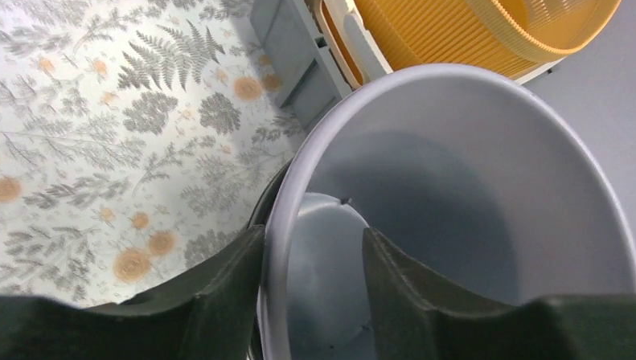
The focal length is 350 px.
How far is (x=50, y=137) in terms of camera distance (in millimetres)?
412

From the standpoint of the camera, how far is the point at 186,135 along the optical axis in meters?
0.473

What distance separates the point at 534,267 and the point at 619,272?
0.139ft

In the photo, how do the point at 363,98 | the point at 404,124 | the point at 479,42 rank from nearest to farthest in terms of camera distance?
the point at 363,98 < the point at 404,124 < the point at 479,42

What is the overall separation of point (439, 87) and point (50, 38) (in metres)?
0.492

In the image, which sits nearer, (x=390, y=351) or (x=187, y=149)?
(x=390, y=351)

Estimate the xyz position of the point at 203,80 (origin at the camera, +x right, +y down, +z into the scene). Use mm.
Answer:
(-165, -143, 498)

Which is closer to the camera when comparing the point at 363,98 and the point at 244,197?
the point at 363,98

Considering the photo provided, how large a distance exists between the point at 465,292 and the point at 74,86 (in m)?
0.512

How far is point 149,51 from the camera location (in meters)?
0.477

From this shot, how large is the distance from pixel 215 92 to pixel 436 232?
380 millimetres

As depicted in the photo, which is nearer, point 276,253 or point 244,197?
point 276,253

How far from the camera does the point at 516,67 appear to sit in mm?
331

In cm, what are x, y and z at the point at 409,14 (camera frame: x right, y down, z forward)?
(8.9, -16.2, 33.7)

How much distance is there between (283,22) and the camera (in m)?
0.442

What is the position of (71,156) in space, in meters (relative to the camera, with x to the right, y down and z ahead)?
(-0.299, -0.029, 0.416)

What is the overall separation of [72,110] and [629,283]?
0.553 m

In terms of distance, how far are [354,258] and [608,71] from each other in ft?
2.046

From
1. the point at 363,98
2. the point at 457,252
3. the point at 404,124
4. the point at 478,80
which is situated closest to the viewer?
the point at 363,98

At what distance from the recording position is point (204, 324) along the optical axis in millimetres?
70

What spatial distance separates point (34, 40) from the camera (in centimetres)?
42.7

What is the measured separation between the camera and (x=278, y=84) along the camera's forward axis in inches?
21.34

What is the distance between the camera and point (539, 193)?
21.4 cm
